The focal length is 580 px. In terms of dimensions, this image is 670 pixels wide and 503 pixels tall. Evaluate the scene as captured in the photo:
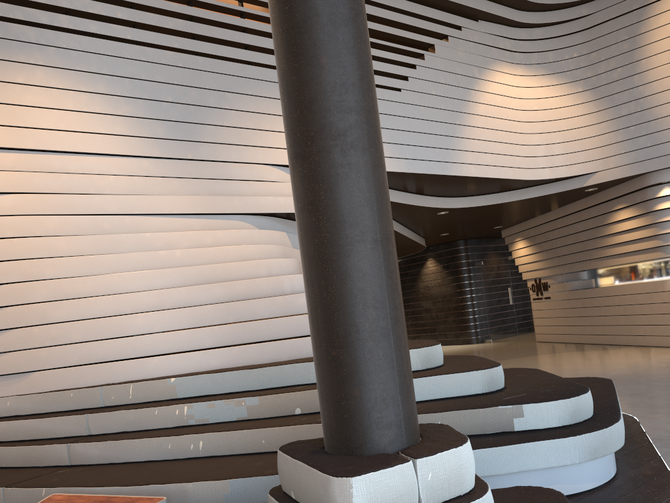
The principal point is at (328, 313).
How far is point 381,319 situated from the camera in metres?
2.10

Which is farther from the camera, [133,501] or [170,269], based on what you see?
[170,269]

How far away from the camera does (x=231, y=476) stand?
3.36 m

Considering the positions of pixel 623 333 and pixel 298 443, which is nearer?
pixel 298 443

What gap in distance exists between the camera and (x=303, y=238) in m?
2.18

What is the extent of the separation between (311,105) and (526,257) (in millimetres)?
11862

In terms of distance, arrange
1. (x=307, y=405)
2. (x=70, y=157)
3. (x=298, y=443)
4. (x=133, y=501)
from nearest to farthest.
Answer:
(x=298, y=443) < (x=133, y=501) < (x=307, y=405) < (x=70, y=157)

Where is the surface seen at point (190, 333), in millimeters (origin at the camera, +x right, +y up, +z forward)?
(-1118, -154, 4666)

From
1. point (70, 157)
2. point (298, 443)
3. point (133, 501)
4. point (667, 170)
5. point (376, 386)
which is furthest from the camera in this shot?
point (667, 170)

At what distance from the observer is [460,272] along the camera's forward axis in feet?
48.7

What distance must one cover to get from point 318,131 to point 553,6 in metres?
8.46

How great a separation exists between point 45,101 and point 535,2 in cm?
713

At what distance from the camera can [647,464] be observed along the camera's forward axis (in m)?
3.78

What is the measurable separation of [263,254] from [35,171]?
2.05 m

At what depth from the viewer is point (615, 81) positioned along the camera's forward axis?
28.4 feet

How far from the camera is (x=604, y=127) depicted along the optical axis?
8755 millimetres

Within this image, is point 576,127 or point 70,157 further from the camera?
point 576,127

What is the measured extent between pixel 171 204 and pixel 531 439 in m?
3.75

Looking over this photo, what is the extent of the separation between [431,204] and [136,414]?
6254mm

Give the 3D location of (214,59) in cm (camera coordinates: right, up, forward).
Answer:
(-114, 255, 579)

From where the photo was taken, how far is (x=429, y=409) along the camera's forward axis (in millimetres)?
3655

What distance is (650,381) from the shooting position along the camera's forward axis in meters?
6.61

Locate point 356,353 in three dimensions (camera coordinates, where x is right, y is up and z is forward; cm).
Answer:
(10, -14, 208)
